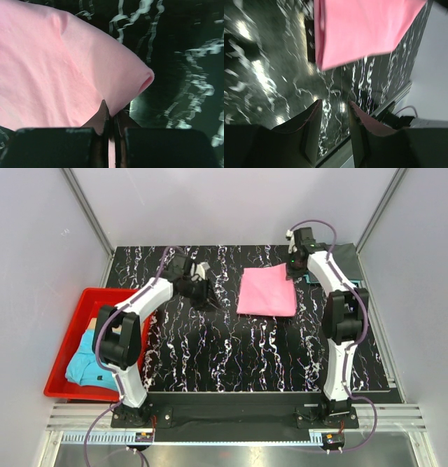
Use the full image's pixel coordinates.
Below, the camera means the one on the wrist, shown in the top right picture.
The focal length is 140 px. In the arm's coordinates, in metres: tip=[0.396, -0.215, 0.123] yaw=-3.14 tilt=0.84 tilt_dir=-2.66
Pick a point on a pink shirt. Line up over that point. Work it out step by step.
Pink shirt: pixel (364, 28)
Going straight down, the gripper lands at: (286, 72)
Gap right in the picture ≈ 0.150 m
Gap up in the picture ≈ 0.060 m
Picture right, in the arm's axes = (cos(yaw), sin(yaw)) = (cos(-3.14), sin(-3.14)) = (-1.000, -0.002)
Picture up, in the arm's axes = (-sin(yaw), cos(yaw)) = (0.002, -1.000)
Move = gap right · picture right + gap up · picture up = 0.150 · (-1.000, -0.002) + 0.060 · (0.002, -1.000) = (-0.150, -0.060) m
New position = tip + move = (0.396, -0.215) + (-0.150, -0.060) = (0.246, -0.275) m
Length of the move = √((-0.150)² + (-0.060)²) = 0.162 m
Already lined up (within 0.02 m)? 0.162 ≥ 0.02, so no
